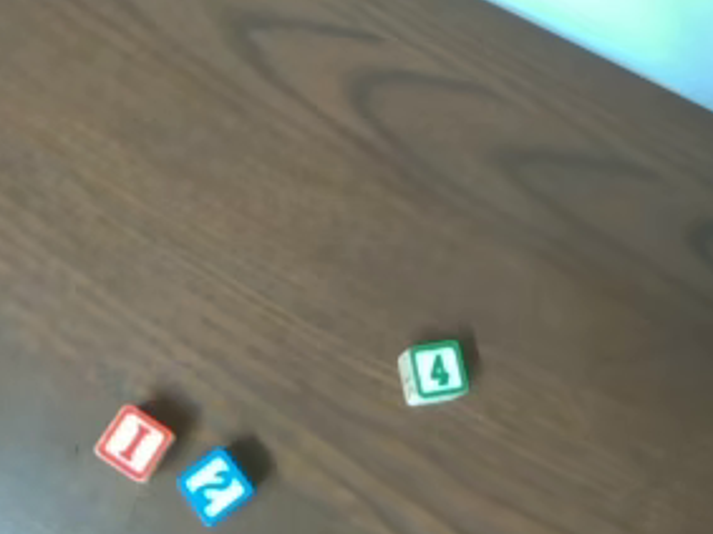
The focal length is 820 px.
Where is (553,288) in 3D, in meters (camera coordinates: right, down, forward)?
(0.121, 0.013, 0.518)

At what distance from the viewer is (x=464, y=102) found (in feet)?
1.786

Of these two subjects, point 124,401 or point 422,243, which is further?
point 422,243

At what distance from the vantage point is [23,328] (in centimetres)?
46.2

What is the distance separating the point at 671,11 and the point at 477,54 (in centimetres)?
12.9

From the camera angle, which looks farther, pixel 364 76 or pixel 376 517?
pixel 364 76

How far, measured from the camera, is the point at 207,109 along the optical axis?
0.516m

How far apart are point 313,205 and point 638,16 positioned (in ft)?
0.858

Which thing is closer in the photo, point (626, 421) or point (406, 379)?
point (406, 379)

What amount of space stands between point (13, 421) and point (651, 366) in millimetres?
378

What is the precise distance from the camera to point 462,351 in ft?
1.629

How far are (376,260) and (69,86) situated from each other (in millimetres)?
223

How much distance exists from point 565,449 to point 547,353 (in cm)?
5.7

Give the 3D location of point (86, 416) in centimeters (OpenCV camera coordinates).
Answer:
(-15.2, 8.4, 45.4)

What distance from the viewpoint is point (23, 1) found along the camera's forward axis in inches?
20.39

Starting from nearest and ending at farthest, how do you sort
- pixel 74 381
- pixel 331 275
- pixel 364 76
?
pixel 74 381
pixel 331 275
pixel 364 76

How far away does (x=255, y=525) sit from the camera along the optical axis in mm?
453

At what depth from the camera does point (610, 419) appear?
0.500m

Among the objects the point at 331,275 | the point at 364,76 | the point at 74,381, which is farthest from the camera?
the point at 364,76

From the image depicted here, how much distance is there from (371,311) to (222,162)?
131mm

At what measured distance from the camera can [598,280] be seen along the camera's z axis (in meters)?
0.523

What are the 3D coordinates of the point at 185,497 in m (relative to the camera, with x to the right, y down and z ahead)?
(-0.095, 0.127, 0.450)

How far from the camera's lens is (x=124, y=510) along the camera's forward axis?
444 millimetres
